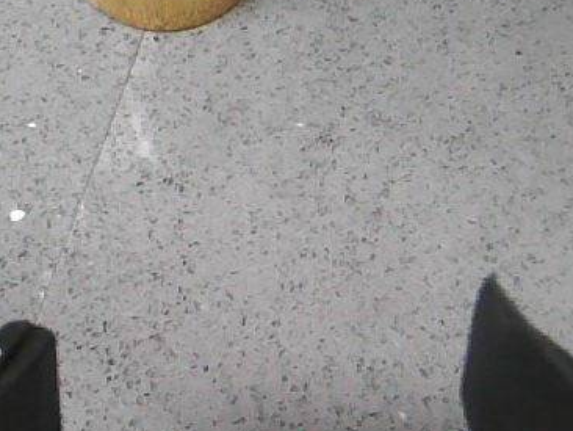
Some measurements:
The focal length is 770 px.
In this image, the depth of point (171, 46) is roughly 31.5 centimetres.
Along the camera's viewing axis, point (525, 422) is 9.7 centimetres out.
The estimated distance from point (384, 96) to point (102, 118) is 11.4 centimetres.
